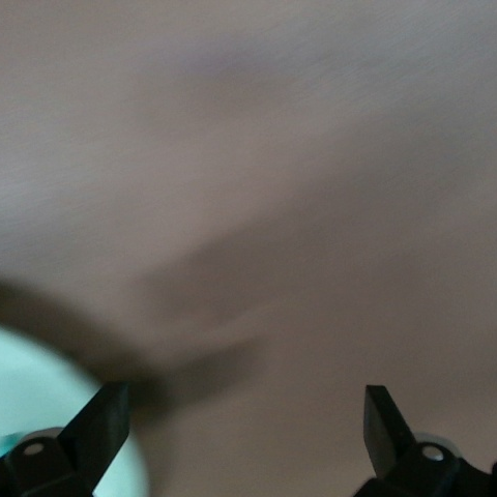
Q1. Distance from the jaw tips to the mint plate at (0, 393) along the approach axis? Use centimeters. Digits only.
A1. 2.5

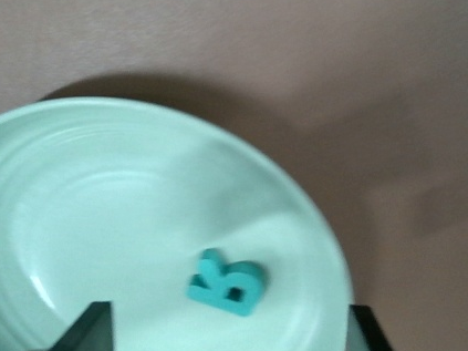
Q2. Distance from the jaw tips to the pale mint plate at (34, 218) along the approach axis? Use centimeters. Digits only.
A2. 4.2

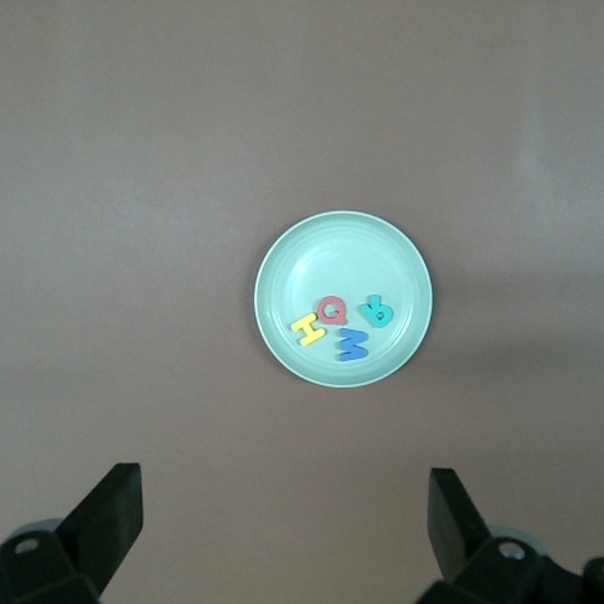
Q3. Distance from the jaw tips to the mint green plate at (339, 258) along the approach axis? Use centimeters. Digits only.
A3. 41.0

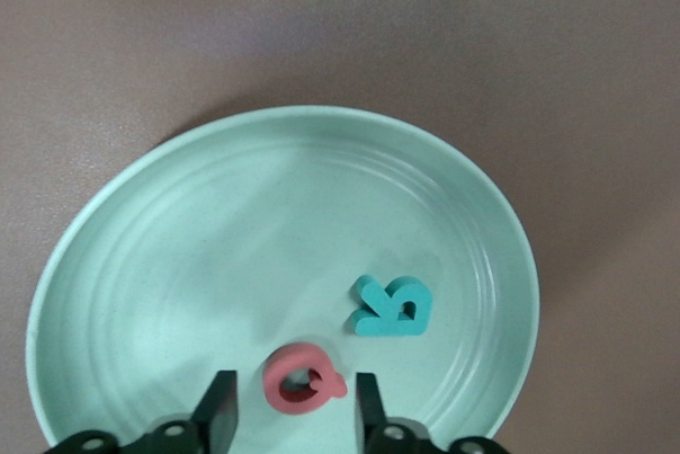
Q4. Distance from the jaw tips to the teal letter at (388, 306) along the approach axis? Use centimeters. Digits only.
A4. 2.6

